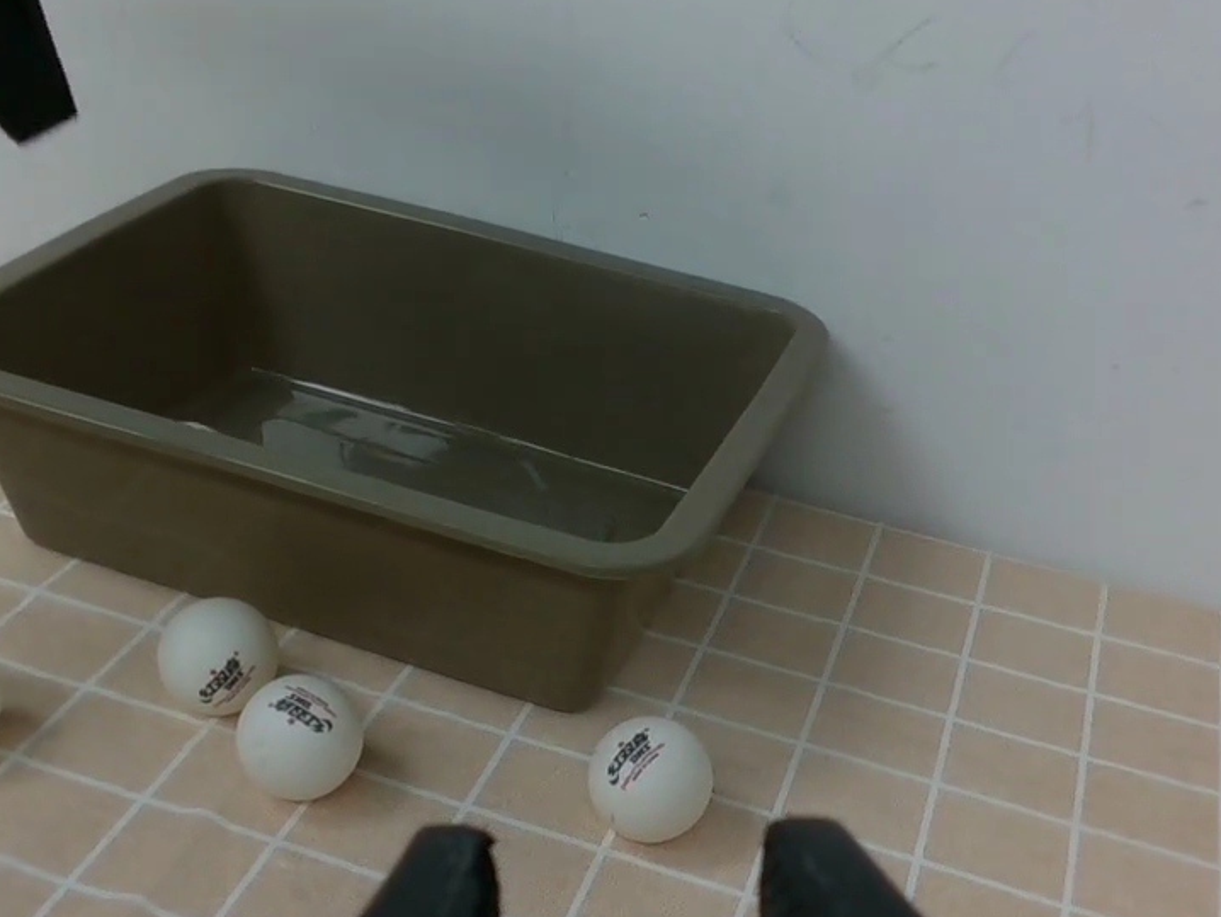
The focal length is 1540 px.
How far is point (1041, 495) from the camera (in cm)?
65.7
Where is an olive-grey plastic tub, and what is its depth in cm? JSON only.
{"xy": [373, 415], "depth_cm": 71.5}
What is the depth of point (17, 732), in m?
0.519
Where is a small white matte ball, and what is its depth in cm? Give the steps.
Position in the image: (298, 734)
Opposite edges: (254, 782), (342, 694)
Size in pixels = √((342 − 254)² + (782 − 694)²) = 124 px
Physical size ≈ 3.8 cm
Depth = focal length × physical size ÷ size in pixels = 1540 × 3.8 ÷ 124 = 47.2 cm
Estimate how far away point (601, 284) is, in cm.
66.0
